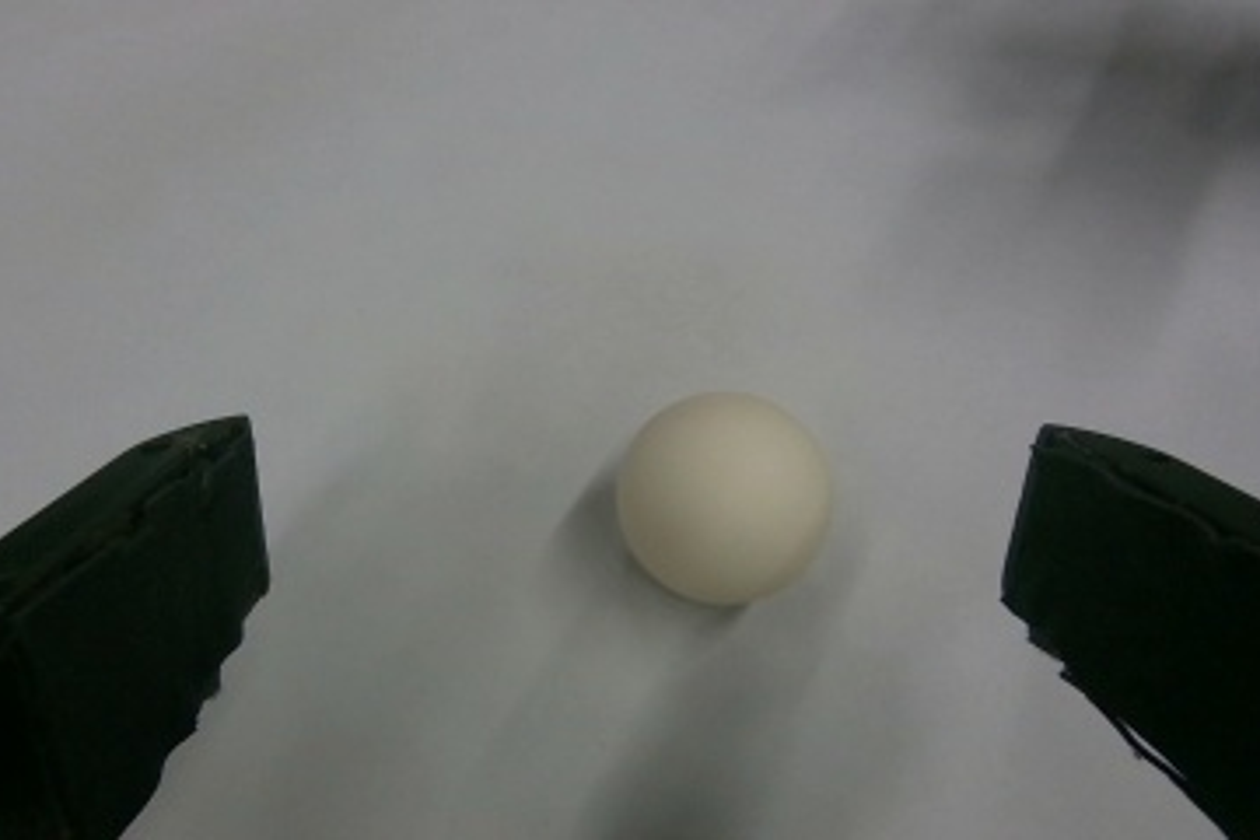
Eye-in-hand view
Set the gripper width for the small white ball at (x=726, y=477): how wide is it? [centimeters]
About 3.7 centimeters
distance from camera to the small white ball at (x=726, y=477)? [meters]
About 0.129 meters
